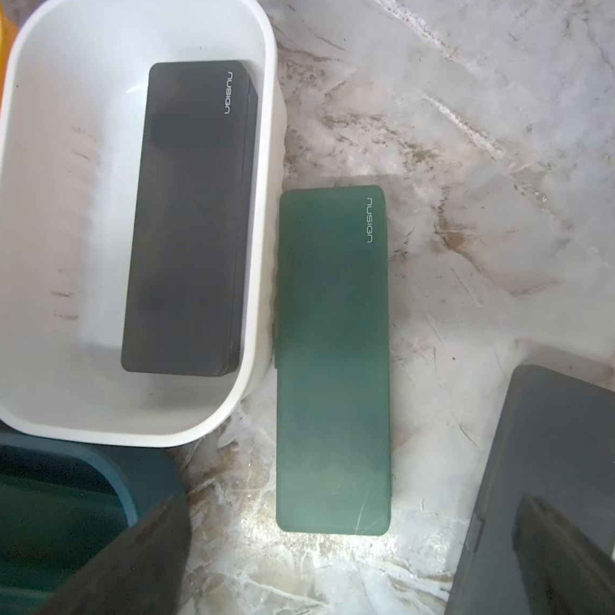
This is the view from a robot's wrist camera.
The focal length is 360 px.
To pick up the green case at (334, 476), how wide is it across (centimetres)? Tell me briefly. roughly 6.9 cm
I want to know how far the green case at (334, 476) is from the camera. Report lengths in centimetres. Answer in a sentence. It's about 21.3 cm away.
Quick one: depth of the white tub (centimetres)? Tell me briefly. Estimated at 23.5 cm.
